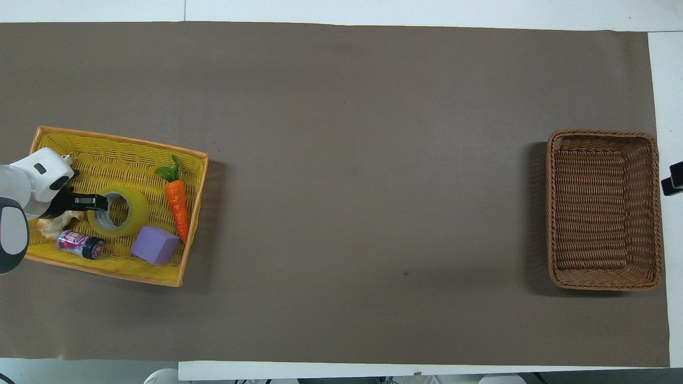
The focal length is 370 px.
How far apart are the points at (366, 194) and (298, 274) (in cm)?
24.2
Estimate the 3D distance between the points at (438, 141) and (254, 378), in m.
0.686
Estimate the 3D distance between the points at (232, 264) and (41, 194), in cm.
37.8
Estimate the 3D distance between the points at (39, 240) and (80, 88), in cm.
36.6
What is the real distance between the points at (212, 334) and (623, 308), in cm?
93.6
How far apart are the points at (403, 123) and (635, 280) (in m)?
0.608
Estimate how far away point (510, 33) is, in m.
0.885
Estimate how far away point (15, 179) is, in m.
0.562
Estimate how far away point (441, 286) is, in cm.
83.7
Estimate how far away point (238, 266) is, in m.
0.839
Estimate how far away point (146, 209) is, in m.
0.831
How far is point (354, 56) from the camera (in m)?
0.882
